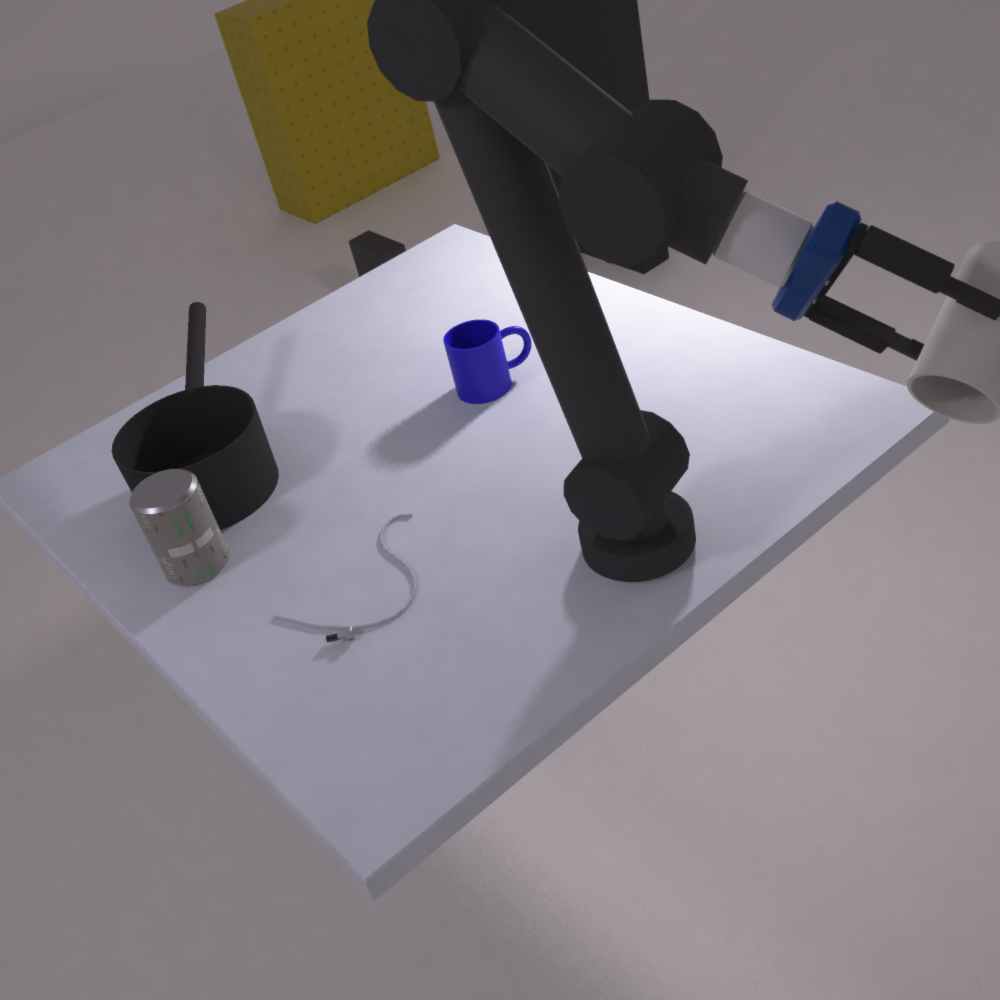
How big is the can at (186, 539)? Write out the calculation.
True size ≈ 12.7 cm
Opposite edges: (154, 474), (207, 580)
Size in the image = √((207 - 154)² + (580 - 474)²) = 119 px
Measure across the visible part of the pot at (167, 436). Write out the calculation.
True size ≈ 17.1 cm
Opposite edges: (116, 462), (249, 395)
Size in the image = √((249 - 116)² + (462 - 395)²) = 149 px
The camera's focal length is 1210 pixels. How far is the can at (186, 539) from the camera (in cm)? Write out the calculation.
Depth = focal length · true size / size in the image = 1210 · 12.7 / 119 = 129.1 cm
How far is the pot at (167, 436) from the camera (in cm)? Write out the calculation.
Depth = focal length · true size / size in the image = 1210 · 17.1 / 149 = 138.9 cm
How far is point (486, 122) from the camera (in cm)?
95.3
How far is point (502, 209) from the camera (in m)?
0.991
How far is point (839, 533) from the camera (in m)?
2.395
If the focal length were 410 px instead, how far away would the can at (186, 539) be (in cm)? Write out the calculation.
Depth = focal length · true size / size in the image = 410 · 12.7 / 119 = 43.8 cm
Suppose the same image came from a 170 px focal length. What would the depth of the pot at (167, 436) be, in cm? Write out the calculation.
Depth = focal length · true size / size in the image = 170 · 17.1 / 149 = 19.5 cm
